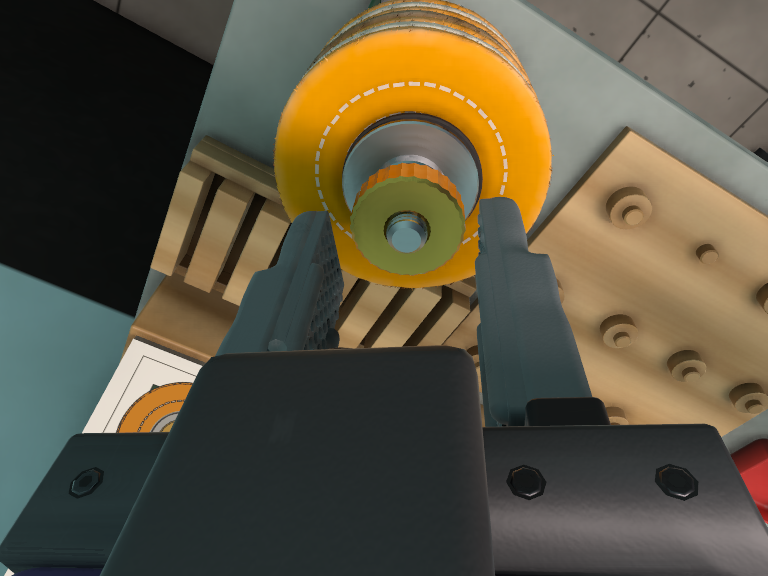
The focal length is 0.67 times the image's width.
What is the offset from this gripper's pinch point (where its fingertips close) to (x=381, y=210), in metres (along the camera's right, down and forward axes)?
(-0.008, -0.010, 0.000)

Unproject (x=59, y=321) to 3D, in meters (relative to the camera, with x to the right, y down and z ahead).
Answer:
(-0.322, 0.033, 0.516)

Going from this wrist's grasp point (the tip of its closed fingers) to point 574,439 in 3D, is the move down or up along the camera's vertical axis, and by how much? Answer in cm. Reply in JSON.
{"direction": "down", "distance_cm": 3.3}

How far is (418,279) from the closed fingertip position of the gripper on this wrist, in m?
0.059

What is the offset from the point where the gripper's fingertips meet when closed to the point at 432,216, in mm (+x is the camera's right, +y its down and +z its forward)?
(8, -8, 0)

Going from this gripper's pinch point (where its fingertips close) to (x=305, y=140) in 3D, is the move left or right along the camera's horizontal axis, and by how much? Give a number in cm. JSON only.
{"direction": "left", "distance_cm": 3.4}

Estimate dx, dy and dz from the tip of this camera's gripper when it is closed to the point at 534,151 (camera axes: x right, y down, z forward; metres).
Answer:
(0.044, -0.033, 0.020)

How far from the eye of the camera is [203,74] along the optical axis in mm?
1025

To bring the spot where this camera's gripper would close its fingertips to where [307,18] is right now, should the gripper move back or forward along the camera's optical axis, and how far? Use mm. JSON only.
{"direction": "forward", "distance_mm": 99}

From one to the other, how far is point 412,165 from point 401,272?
1.38 inches

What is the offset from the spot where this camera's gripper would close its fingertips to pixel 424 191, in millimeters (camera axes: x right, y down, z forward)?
(5, -15, -5)

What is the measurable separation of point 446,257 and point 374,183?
33 millimetres

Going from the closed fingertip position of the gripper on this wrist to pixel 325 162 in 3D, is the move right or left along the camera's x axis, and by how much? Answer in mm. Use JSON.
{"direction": "left", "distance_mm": 28}

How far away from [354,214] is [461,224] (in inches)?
1.29

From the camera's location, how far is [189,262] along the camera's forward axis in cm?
33.7

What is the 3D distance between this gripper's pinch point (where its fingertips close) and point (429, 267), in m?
0.015

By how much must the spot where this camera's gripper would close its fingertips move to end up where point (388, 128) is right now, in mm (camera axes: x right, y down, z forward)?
(-6, -39, 13)

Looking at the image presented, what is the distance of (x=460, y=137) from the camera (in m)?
0.173

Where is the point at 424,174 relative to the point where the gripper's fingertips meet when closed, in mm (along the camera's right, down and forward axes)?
(5, -20, -4)

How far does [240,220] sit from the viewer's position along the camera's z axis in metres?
0.292
